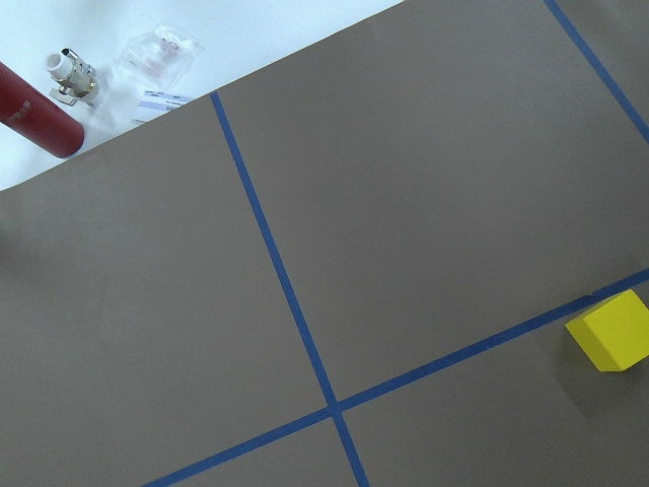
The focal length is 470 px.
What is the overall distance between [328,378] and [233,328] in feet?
0.37

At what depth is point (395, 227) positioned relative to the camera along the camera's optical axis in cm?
49.8

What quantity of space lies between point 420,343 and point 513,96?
0.29 metres

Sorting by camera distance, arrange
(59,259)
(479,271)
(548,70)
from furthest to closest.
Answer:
(59,259) > (548,70) > (479,271)

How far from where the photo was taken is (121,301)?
0.53 m

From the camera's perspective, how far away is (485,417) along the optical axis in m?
0.44

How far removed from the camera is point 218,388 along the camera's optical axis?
19.18 inches

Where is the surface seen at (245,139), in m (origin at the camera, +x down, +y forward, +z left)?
(-0.126, 0.558, 0.093)

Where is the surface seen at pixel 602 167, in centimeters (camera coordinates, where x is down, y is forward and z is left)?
(-7.9, 47.7, -28.2)

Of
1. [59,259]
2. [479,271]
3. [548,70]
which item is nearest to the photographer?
[479,271]

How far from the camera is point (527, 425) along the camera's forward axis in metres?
0.43

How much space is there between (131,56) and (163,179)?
1.010ft

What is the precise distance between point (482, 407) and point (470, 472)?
0.06 m

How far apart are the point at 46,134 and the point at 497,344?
650mm

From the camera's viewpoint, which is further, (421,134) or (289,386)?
(421,134)

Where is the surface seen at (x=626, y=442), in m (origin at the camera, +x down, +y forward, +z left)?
(0.174, 0.412, -0.266)

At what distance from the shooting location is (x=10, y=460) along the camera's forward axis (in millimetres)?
505

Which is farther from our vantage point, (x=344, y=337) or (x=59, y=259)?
(x=59, y=259)

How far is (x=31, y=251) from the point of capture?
56.9 centimetres

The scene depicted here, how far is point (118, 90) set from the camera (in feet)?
2.40

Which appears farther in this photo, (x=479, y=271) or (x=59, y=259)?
(x=59, y=259)

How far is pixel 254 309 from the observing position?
0.50 m

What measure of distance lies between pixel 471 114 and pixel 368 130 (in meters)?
0.11
